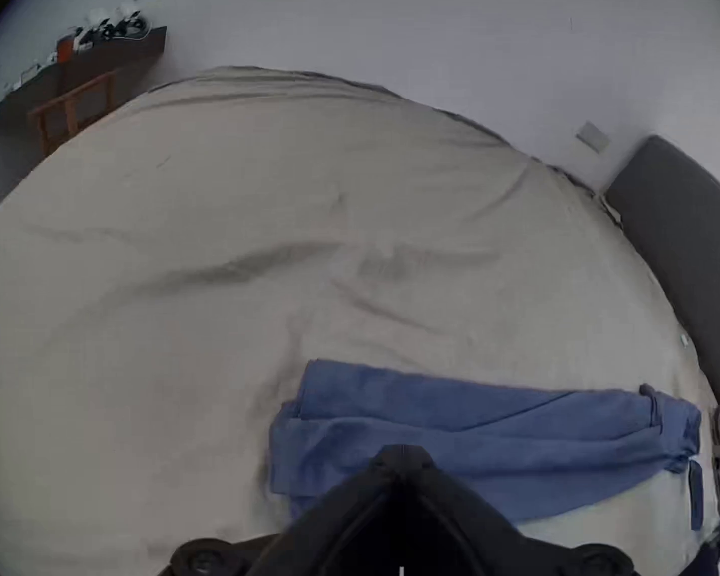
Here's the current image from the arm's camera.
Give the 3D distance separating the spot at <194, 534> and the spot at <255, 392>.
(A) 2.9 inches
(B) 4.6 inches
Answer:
B
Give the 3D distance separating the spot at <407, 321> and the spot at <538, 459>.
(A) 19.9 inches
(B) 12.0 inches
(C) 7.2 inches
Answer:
C
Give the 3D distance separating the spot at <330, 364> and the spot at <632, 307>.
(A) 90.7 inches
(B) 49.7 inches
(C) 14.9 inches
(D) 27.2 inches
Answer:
D
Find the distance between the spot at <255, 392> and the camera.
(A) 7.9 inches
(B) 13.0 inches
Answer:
A
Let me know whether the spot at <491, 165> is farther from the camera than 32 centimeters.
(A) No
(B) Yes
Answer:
B
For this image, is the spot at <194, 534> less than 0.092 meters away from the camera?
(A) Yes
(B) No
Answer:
B
